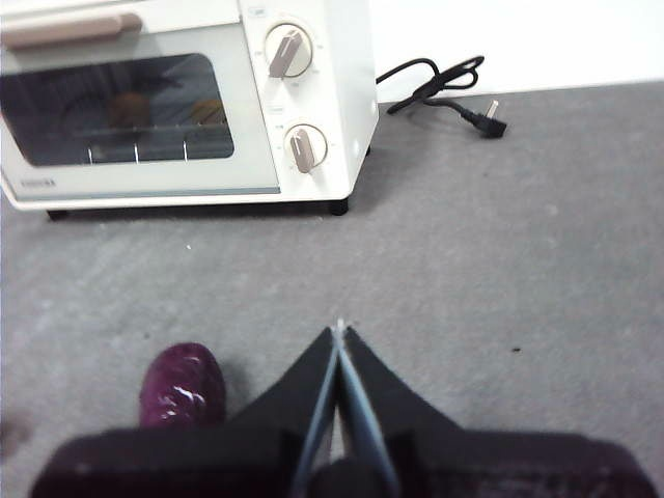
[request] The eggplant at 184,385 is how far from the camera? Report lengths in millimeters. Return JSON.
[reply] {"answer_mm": 243}
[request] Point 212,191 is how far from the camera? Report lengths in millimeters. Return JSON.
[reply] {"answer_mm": 437}
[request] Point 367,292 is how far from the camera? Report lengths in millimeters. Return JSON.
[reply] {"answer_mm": 344}
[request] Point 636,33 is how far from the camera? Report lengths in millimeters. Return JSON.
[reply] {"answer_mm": 627}
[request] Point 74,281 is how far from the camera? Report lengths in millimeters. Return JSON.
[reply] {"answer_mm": 406}
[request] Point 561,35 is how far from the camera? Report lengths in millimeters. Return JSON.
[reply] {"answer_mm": 644}
